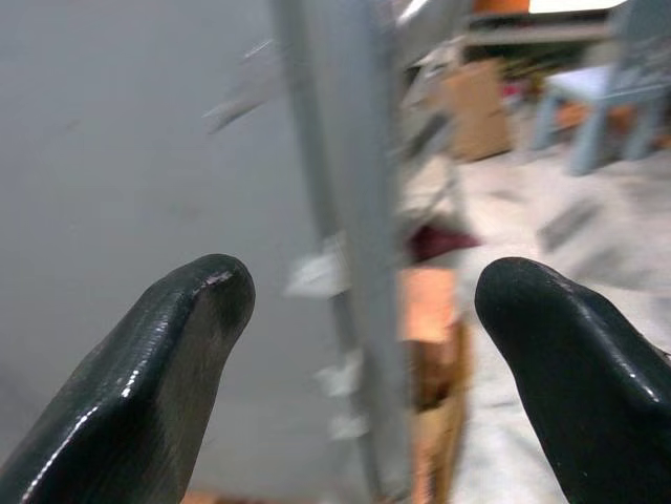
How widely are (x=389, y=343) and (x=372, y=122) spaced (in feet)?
0.577

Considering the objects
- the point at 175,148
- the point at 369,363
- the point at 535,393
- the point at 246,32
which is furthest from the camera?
the point at 369,363

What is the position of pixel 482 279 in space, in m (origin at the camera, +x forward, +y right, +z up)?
(0.103, 0.034, -0.007)

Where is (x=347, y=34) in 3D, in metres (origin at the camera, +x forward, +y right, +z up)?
(0.185, 0.003, 0.094)

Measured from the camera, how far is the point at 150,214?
0.266 meters

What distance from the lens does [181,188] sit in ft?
0.814

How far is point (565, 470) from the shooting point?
0.243 feet

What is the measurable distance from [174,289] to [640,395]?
7.2 centimetres

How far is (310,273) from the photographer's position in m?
0.276

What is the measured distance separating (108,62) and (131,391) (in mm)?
200

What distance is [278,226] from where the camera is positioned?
255 mm

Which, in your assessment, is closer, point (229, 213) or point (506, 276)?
point (506, 276)

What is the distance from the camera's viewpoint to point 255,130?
0.217 m

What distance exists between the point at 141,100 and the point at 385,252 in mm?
156

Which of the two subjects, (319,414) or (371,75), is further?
(319,414)

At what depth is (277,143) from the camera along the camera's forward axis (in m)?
0.219

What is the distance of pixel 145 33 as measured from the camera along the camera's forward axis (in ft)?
0.631

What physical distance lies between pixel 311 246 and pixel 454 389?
0.738 metres

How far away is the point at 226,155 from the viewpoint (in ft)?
0.752

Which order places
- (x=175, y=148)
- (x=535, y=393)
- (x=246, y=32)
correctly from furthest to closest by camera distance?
(x=175, y=148)
(x=246, y=32)
(x=535, y=393)

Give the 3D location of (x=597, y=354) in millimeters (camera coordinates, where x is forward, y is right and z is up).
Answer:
(66, 40, -16)

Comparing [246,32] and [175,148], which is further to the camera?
[175,148]

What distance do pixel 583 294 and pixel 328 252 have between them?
0.192 meters
